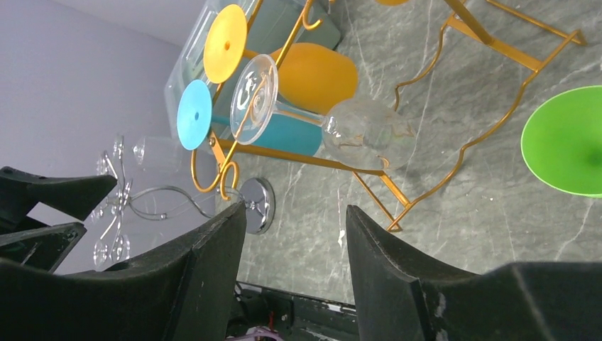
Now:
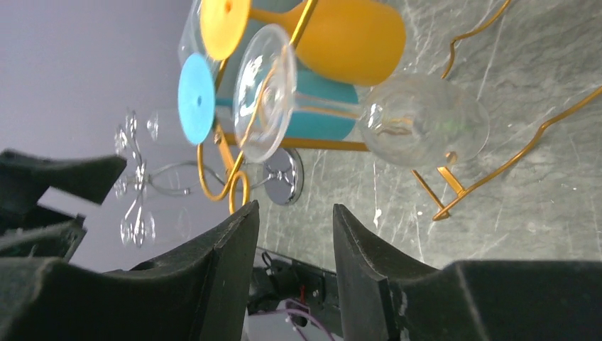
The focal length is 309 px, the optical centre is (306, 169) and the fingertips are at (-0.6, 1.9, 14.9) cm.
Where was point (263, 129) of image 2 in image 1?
[253, 123]
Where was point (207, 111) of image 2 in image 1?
[203, 123]
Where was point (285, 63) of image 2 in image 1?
[271, 78]
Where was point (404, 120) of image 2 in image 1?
[354, 132]
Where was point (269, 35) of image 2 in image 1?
[260, 61]
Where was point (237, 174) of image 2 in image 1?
[229, 164]
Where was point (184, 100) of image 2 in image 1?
[183, 116]
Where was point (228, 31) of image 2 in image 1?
[225, 63]
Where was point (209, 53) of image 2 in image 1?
[209, 79]
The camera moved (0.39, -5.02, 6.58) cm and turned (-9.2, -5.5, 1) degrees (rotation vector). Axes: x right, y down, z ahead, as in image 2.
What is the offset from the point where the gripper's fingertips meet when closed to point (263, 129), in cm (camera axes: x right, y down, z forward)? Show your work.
Same point in image 1: (253, 123)
Lens distortion: small
Corrected for the turn = (253, 123) rotated by (9.2, 5.5, -1) degrees = (281, 72)
Disparity in y = 72 - 129 = -57 px
Pixels from centre = 72 - 169 = -97 px
Depth = (focal length × move down - pixels from centre × move ahead) / disparity = (309 × (-5.02) - (-97) × 6.58) / (-57) = (-1551.18 - (-638.26)) / (-57) = -912.92 / (-57) = 16.0 cm
Right of the camera = (x - centre x) × depth / focal length = (263 - 306) × 16.0 / 309 = -2.2 cm
Down from the camera = (y - centre y) × depth / focal length = (129 - 169) × 16.0 / 309 = -2.1 cm
From the fingertips = (right, down, depth) - fingertips = (-2.2, -2.1, 16.0) - (-0.6, 1.9, 14.9) = (-1.6, -4.0, 1.1) cm
Between the fingers? no
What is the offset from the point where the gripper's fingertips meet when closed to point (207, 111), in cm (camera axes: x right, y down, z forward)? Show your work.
Same point in image 1: (203, 123)
Lens distortion: small
Corrected for the turn = (203, 123) rotated by (9.2, 5.5, -1) degrees = (231, 74)
Disparity in y = 74 - 111 = -37 px
Pixels from centre = 74 - 169 = -95 px
Depth = (focal length × move down - pixels from centre × move ahead) / disparity = (309 × (-5.02) - (-95) × 6.58) / (-37) = (-1551.18 - (-625.1)) / (-37) = -926.08 / (-37) = 25.0 cm
Right of the camera = (x - centre x) × depth / focal length = (207 - 306) × 25.0 / 309 = -8.0 cm
Down from the camera = (y - centre y) × depth / focal length = (111 - 169) × 25.0 / 309 = -4.7 cm
From the fingertips = (right, down, depth) - fingertips = (-8.0, -4.7, 25.0) - (-0.6, 1.9, 14.9) = (-7.4, -6.6, 10.1) cm
Between the fingers? no
